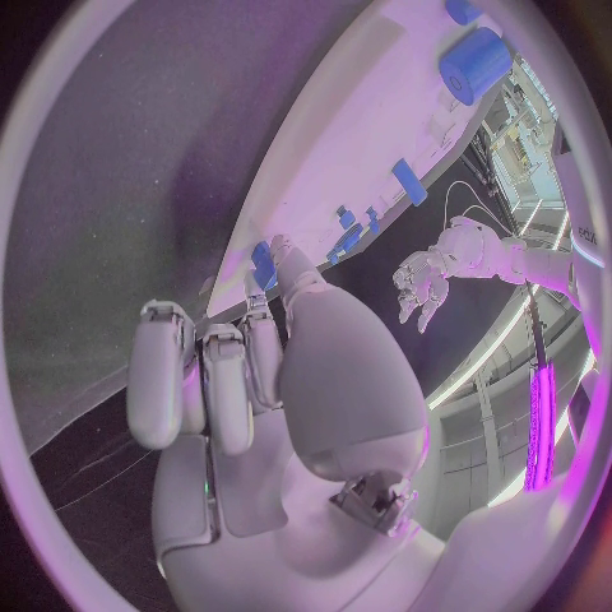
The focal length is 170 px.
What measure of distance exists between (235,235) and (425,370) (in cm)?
153.4

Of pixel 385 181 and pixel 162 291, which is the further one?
pixel 385 181

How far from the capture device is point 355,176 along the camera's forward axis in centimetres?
10.2

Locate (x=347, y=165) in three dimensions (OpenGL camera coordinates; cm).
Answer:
(2.7, 6.6, -8.5)

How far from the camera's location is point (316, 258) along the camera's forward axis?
0.283m

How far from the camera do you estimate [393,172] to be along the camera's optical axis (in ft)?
0.419

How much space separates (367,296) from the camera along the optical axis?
1144 mm

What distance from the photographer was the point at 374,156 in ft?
0.298

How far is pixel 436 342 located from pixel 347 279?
32.27 inches

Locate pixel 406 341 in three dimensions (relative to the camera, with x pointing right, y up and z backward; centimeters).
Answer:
(79.1, -21.3, -114.2)

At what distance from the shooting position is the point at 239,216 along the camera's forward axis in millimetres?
89

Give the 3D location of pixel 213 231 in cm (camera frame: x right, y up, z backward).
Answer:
(-4.9, 3.3, -8.6)

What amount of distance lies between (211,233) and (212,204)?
1.8cm

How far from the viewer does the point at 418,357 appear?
113.4 centimetres

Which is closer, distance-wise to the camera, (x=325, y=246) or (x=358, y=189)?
(x=358, y=189)

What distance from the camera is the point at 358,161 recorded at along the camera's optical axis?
88mm

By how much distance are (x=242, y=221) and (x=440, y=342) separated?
1.508 m

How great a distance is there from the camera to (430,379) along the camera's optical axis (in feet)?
3.712

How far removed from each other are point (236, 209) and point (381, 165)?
0.360ft

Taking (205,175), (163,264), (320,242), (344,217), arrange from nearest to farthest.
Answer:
1. (205,175)
2. (163,264)
3. (344,217)
4. (320,242)

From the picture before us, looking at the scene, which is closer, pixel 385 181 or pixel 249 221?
pixel 249 221

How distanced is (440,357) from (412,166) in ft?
4.580

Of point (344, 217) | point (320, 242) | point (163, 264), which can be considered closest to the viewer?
point (163, 264)
